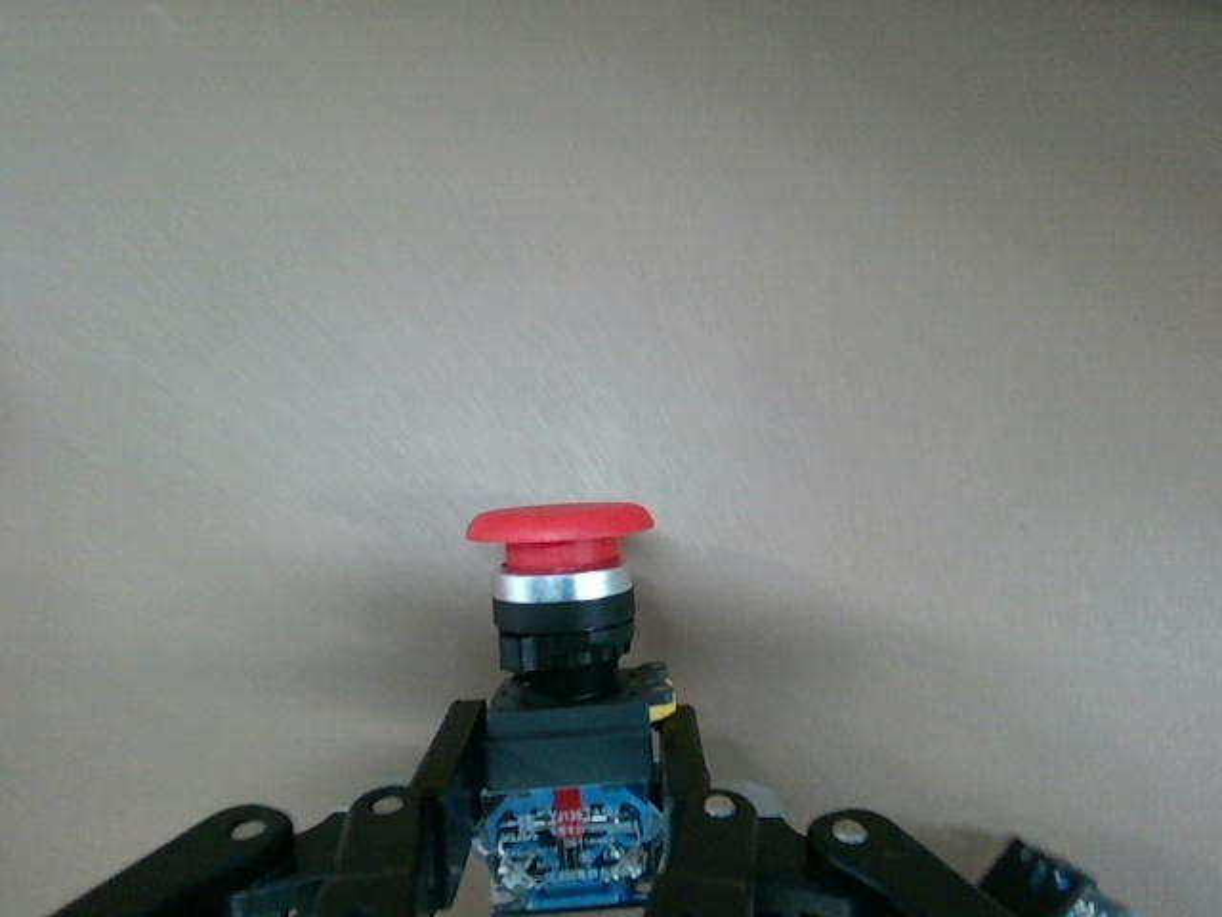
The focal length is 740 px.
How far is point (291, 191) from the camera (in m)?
0.19
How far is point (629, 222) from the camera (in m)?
0.20
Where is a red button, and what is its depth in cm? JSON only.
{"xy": [554, 535], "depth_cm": 14.6}
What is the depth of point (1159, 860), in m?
0.19
